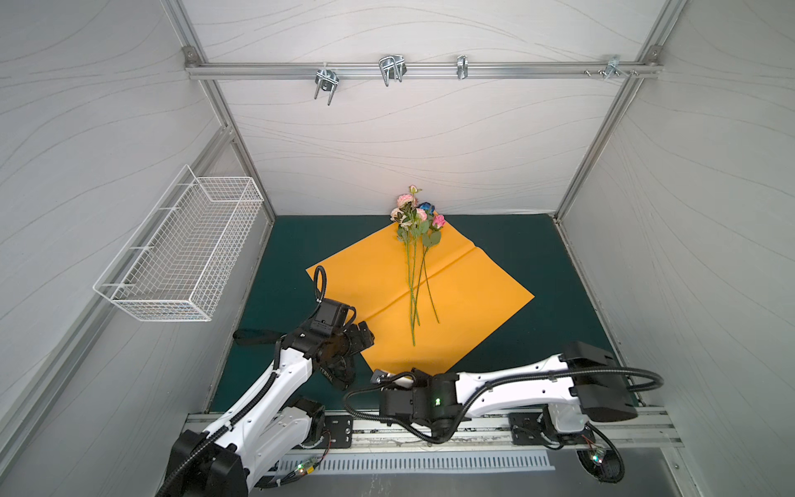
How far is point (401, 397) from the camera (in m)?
0.56
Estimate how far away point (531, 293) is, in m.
1.02
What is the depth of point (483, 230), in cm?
120.4
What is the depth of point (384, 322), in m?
0.94
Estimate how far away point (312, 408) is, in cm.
66.0
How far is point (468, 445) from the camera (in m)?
0.74
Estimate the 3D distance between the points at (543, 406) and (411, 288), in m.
0.60
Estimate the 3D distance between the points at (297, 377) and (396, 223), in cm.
76.1
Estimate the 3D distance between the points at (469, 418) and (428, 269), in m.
0.63
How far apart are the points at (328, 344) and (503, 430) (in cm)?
51.2
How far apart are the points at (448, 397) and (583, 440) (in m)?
0.49
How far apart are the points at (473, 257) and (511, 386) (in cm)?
66.7
